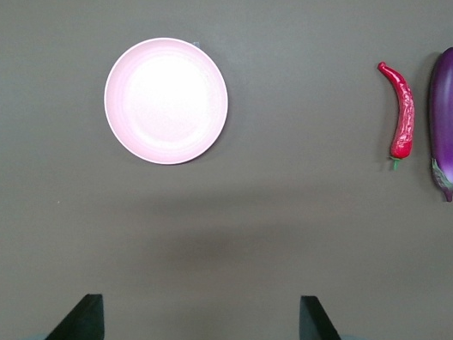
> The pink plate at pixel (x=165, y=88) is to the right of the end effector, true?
No.
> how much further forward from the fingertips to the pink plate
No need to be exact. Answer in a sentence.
The along-axis distance from the fingertips to the pink plate works out to 15 in.
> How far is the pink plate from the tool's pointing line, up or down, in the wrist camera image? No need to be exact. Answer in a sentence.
In the wrist camera image, the vertical offset of the pink plate from the gripper's pointing line is 7 in up.
